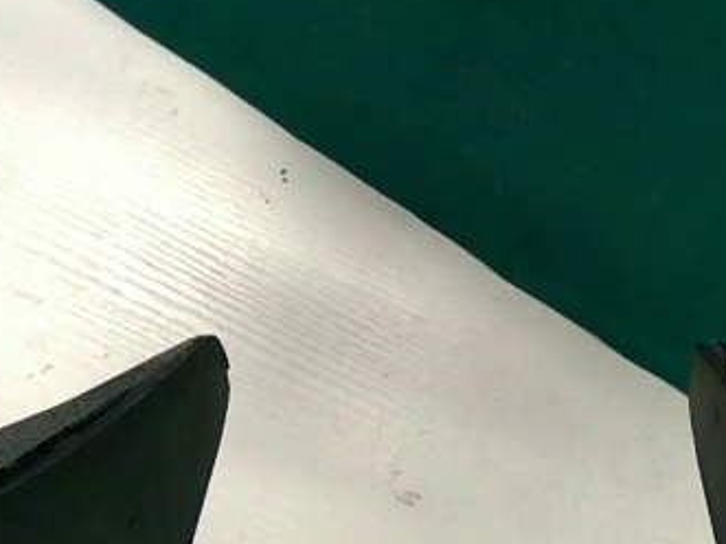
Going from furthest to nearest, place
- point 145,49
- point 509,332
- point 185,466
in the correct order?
point 509,332, point 145,49, point 185,466

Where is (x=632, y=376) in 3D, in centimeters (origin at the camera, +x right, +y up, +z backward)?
(10.8, -4.2, -33.4)

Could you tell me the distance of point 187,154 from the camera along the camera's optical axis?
1.013 ft

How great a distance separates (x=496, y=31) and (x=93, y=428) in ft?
0.76

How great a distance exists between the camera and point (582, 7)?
0.29m

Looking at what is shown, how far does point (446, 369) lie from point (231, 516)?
3.95 inches

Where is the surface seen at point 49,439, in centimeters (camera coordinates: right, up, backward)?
(-3.5, -1.9, -10.3)

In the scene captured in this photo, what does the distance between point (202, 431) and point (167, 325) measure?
0.19 m

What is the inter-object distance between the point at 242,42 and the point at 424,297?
110mm

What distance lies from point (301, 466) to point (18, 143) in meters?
0.15

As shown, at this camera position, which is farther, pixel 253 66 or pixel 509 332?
pixel 509 332

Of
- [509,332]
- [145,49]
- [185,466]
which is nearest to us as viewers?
[185,466]

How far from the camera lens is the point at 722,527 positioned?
0.12m

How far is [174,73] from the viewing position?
30.2 centimetres

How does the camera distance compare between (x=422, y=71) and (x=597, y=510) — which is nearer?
(x=422, y=71)

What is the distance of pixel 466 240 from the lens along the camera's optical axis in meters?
0.32

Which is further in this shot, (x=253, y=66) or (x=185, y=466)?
(x=253, y=66)

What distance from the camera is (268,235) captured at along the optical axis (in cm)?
31.6

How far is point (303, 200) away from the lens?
0.31 meters

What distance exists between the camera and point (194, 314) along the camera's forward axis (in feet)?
1.06

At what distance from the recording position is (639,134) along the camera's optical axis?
306 millimetres

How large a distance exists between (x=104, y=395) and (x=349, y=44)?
0.20m

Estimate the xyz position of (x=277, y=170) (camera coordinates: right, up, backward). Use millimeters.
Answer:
(-29, 36, -311)
